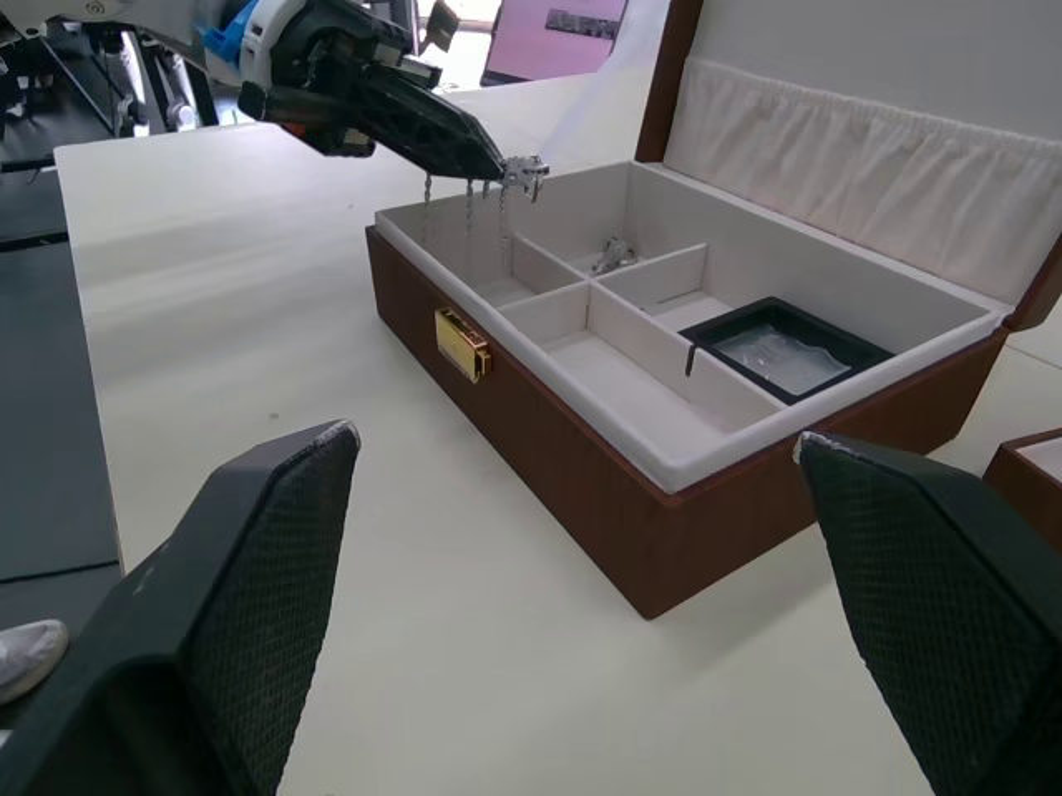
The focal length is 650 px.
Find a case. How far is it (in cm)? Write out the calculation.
Position in the image: (905, 224)
Edge pixels: (497, 447), (979, 98)
Span in pixels = sqrt((979 - 497)^2 + (447 - 98)^2) = 595 px
True span ≈ 23.6 cm
Depth = focal length * true span / span in pixels = 650 * 23.6 / 595 = 25.8 cm
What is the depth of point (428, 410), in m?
0.285
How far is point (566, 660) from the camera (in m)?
0.190
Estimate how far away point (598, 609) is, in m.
0.204
